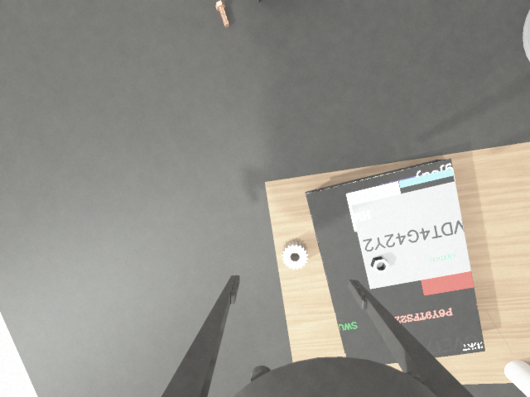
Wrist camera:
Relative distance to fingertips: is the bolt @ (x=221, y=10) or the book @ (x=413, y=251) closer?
The book.

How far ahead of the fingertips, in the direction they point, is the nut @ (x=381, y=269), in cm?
Roughly 7.5 cm.

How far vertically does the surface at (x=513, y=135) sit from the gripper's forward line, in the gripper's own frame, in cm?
9.1 cm up.

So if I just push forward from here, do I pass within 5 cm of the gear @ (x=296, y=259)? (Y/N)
Y.

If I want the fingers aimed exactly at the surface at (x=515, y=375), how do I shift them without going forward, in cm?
23.0 cm to the right, 14.1 cm down.

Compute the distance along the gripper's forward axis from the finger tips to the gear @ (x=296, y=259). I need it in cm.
Roughly 9.8 cm.

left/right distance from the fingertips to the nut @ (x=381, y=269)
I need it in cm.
9.0 cm to the right.

